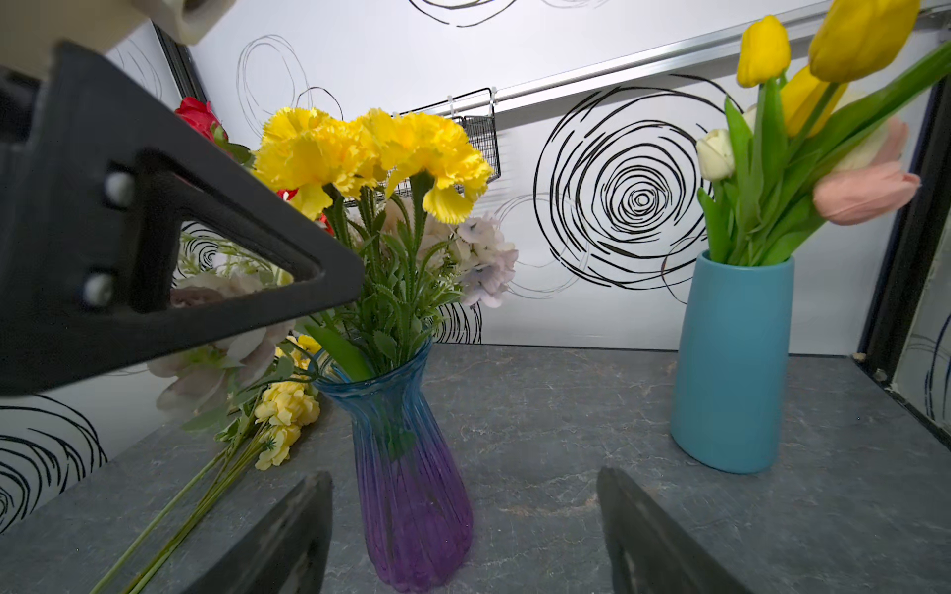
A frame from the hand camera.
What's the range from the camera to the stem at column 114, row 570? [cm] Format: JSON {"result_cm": 38}
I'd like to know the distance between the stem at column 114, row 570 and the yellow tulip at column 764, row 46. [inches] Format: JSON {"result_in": 31}
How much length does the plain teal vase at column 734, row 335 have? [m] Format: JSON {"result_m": 0.21}
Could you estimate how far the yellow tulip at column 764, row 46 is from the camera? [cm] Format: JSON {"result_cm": 25}
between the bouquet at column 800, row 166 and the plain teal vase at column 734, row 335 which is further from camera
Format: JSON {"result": "plain teal vase"}
